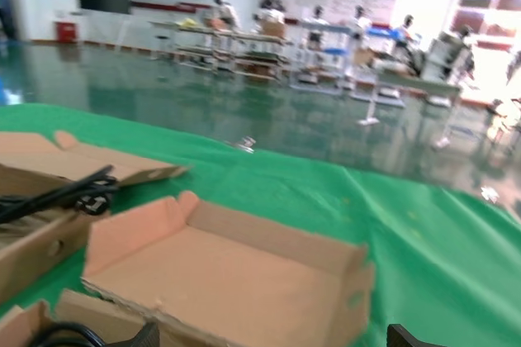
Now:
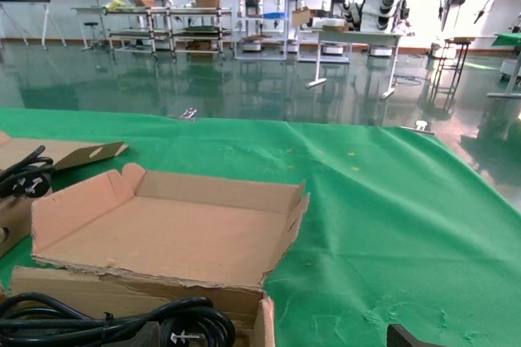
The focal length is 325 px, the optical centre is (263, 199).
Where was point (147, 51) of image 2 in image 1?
[207, 69]
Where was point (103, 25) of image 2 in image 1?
[172, 39]
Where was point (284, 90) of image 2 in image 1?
[333, 124]
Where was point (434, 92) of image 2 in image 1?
[490, 150]
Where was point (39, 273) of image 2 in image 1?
[85, 302]
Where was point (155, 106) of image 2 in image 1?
[205, 120]
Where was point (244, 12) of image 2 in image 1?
[306, 45]
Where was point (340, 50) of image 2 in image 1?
[395, 93]
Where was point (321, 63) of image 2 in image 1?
[375, 103]
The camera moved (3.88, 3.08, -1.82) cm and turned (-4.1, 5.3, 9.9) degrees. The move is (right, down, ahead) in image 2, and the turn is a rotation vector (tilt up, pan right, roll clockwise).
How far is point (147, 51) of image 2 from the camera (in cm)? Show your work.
Same point in image 1: (207, 69)
Lens distortion: small
Without the rotation = (207, 69) rotated by (4.1, -5.3, -9.9) degrees = (148, 53)
Disparity in y = 53 - 51 = 2 px, too small to triangulate
Estimated depth ≈ 474.0 cm
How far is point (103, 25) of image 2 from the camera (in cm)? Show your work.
Same point in image 1: (172, 39)
Lens distortion: small
Without the rotation = (172, 39) rotated by (4.1, -5.3, -9.9) degrees = (104, 25)
Disparity in x = 104 - 103 = 1 px, too small to triangulate
Estimated depth ≈ 471.3 cm
